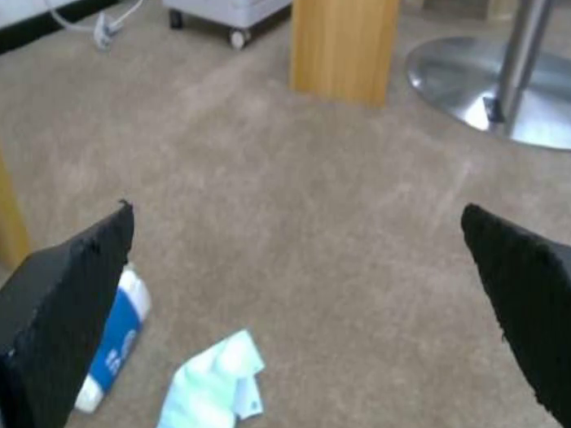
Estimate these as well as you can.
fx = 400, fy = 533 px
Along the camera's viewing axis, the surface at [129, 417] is 428 millimeters out.
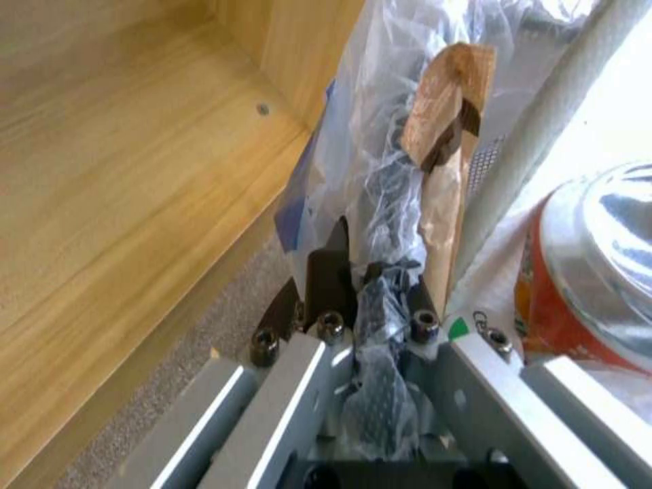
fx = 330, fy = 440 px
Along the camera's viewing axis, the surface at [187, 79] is 348 millimeters out.
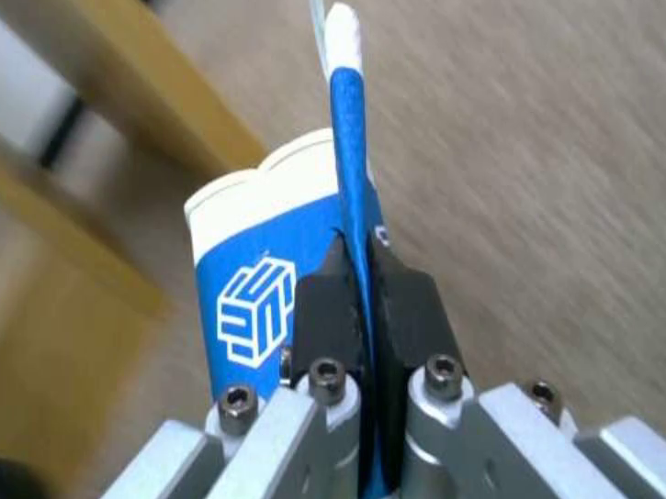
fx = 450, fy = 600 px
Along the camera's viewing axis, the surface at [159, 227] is 394 millimeters out.
